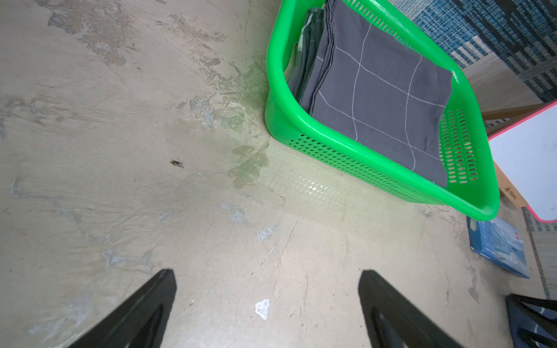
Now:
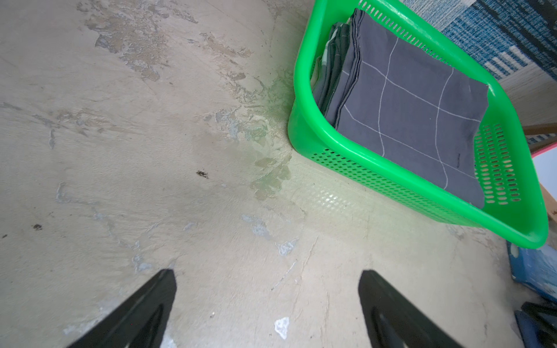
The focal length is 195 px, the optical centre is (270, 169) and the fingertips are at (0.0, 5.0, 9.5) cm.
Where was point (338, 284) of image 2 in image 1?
[316, 264]
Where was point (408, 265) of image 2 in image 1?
[381, 243]
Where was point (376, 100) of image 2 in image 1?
[350, 86]
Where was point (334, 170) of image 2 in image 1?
[311, 156]
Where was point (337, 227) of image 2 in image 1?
[315, 211]
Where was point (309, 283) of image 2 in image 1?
[288, 265]
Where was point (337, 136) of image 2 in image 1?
[312, 121]
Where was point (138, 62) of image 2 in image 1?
[100, 45]
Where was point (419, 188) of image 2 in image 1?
[389, 170]
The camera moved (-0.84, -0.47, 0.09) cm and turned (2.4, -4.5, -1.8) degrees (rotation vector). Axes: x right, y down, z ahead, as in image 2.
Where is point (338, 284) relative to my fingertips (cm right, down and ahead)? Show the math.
Same point in image 1: (316, 264)
Lens distortion: small
With the camera's turn undone = (316, 264) rotated by (-2.4, 4.5, 1.8) degrees = (330, 278)
Disparity in x = 330 - 338 = -8 px, too small to triangulate
Estimated depth ≈ 22.7 cm
Right of the camera ≈ 8.0 cm
Down from the camera ≈ 12.6 cm
Offset = (right, down, depth) - fingertips = (8.0, 12.6, 22.7) - (0.0, 5.0, 9.5) = (8.0, 7.6, 13.2) cm
Between the fingers? no
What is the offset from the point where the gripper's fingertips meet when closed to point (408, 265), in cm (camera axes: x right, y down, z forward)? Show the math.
Same point in image 1: (381, 243)
Lens distortion: small
With the camera's turn undone = (381, 243) rotated by (-2.4, 4.5, 1.8) degrees = (402, 260)
Disparity in x = 402 - 408 = -6 px, too small to triangulate
Estimated depth ≈ 26.9 cm
Right of the camera ≈ 19.1 cm
Down from the camera ≈ 12.4 cm
Offset = (right, down, depth) - fingertips = (19.1, 12.4, 26.9) - (0.0, 5.0, 9.5) = (19.1, 7.4, 17.4) cm
Between the fingers? no
